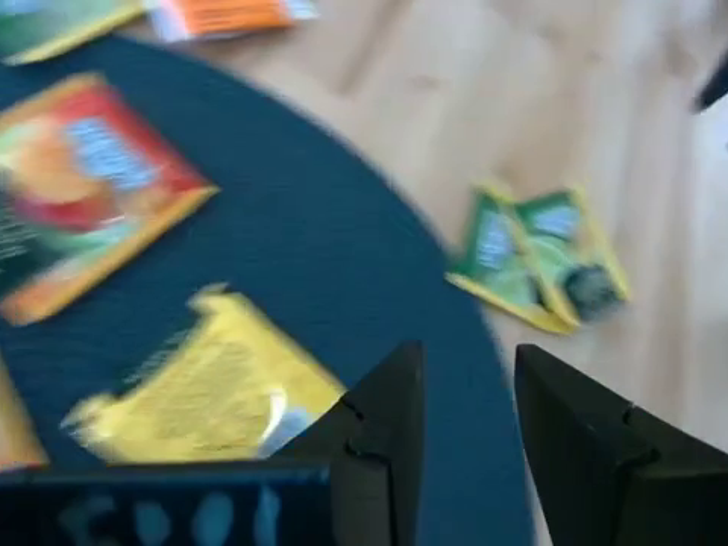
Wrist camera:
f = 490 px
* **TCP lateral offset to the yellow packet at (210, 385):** left: 9.1 cm
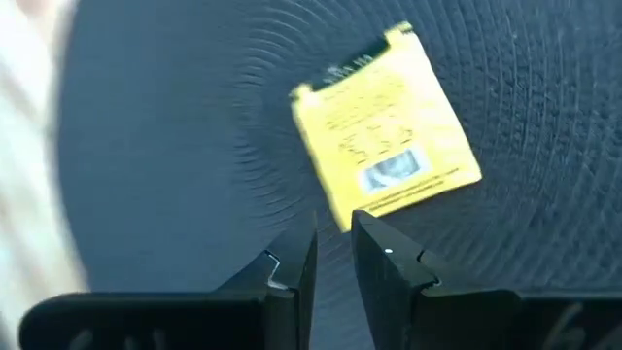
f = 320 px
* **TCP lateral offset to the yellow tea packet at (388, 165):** right: 2.5 cm
